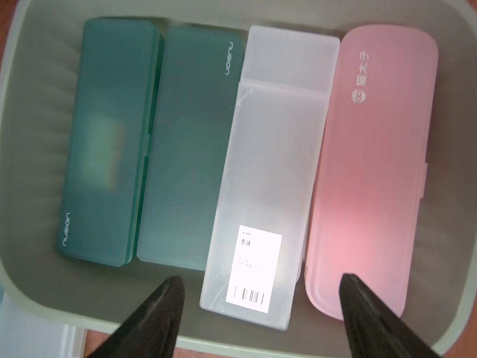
Q: how far are the fingertips from the shallow grey-green plastic storage box located at x=17, y=122? (Unit: mm) Tell me briefly.
Answer:
My estimate: 230 millimeters.
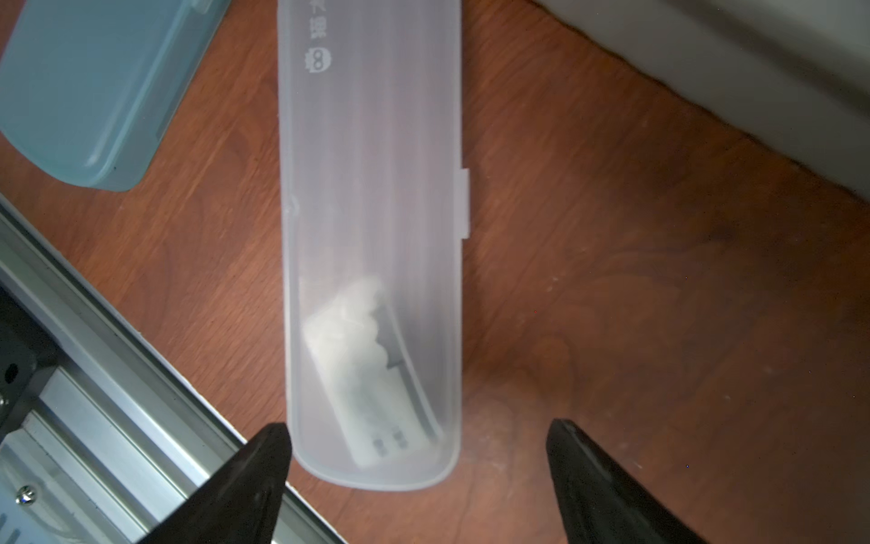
Q: how far are the fingertips from the frosted pencil case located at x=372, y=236? (Unit: mm) Tell me briefly.
Answer:
My estimate: 73 millimeters.
